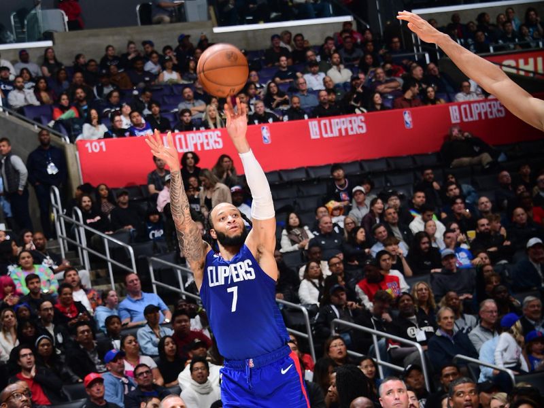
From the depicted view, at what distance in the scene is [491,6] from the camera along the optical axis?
68.4 ft

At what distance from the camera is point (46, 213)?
13703 mm

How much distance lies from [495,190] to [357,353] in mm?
5599

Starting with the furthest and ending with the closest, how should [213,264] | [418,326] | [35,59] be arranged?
1. [35,59]
2. [418,326]
3. [213,264]

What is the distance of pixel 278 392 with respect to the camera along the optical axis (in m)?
5.18

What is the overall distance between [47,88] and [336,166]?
5.43 m

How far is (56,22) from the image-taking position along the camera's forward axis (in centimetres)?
1891

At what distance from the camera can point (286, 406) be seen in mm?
5176

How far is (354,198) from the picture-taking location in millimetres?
13586

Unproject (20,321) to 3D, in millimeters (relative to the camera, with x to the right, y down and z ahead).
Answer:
(-2661, 1249, 9641)

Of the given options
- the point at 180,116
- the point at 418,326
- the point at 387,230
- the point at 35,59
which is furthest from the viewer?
the point at 35,59

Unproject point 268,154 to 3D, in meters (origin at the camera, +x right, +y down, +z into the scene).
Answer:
(-0.05, -0.84, 15.55)

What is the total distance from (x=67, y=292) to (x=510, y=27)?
12.6m

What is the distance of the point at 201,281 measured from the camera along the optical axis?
5.43m

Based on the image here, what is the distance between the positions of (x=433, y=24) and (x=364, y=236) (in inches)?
286

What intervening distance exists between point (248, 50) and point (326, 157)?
14.8 ft

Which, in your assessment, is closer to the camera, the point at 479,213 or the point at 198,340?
the point at 198,340

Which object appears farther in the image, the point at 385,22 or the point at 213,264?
the point at 385,22

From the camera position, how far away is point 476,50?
1900cm

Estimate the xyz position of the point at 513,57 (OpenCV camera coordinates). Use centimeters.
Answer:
(488, -296, 1838)

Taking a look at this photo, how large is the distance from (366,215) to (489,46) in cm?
730

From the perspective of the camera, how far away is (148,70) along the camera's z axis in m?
17.5

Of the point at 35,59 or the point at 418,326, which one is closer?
the point at 418,326
